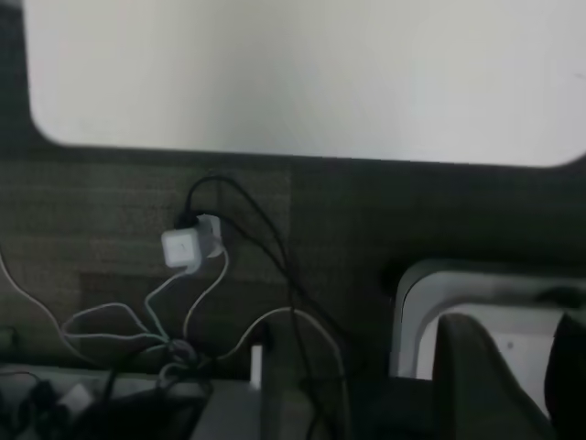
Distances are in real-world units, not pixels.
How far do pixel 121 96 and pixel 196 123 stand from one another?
0.064 meters

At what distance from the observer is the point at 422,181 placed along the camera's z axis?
0.791 metres

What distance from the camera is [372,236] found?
2.538 feet

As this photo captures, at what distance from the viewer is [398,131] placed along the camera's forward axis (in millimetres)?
433

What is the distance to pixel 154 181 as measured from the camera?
92.3 centimetres

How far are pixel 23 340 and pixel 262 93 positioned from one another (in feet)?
2.215

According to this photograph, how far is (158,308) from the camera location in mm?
815

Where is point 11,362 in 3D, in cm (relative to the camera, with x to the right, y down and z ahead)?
(-46.8, 22.1, 92.1)

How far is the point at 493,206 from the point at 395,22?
0.402m

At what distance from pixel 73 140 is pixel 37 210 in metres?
0.560

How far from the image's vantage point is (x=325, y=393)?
75.8cm

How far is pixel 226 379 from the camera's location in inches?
32.19

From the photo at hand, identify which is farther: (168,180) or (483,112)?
(168,180)

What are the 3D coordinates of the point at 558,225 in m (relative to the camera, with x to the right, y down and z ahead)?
(0.342, -0.001, 0.745)

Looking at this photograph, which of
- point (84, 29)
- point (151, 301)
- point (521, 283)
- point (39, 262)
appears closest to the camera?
point (84, 29)

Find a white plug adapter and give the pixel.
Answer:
(189,246)

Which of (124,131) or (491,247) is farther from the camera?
(491,247)

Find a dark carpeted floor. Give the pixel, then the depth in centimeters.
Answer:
(385, 221), 78.6 centimeters

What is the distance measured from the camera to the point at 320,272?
760 mm
